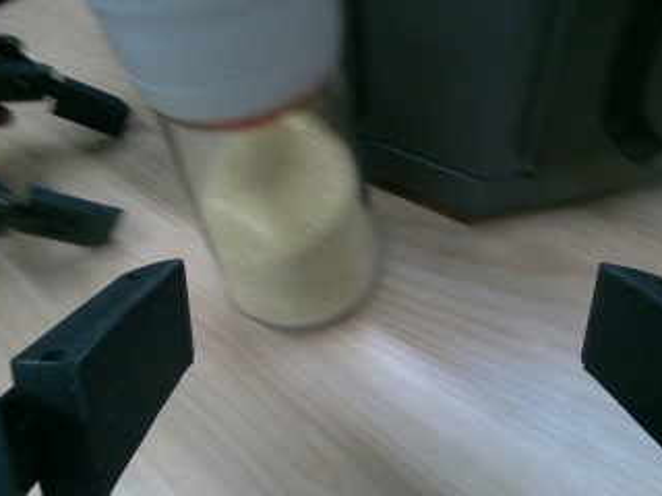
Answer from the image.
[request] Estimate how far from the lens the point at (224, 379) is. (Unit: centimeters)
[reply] around 15 cm
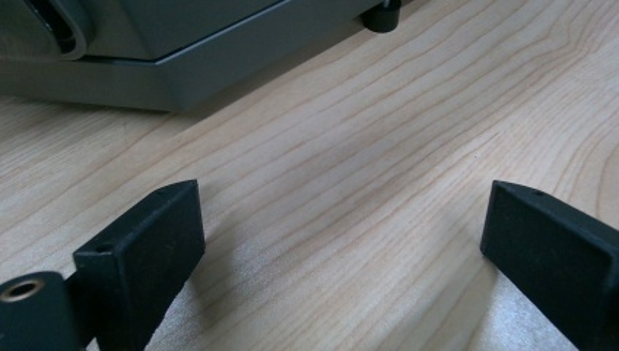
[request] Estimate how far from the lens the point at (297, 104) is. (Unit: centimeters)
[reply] around 16 cm
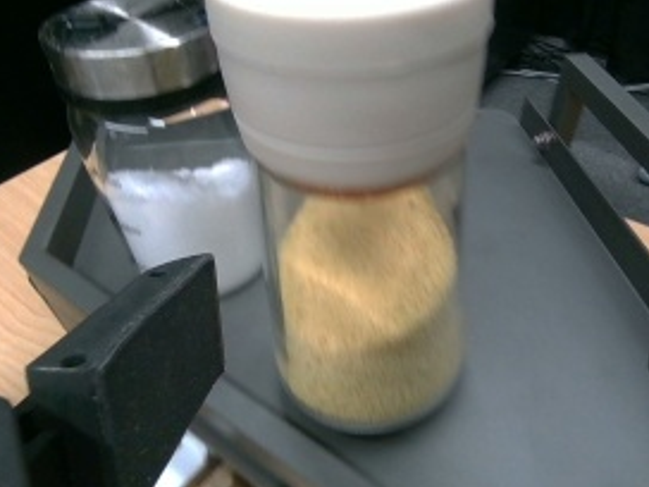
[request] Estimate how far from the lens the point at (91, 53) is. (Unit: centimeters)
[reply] around 17 cm
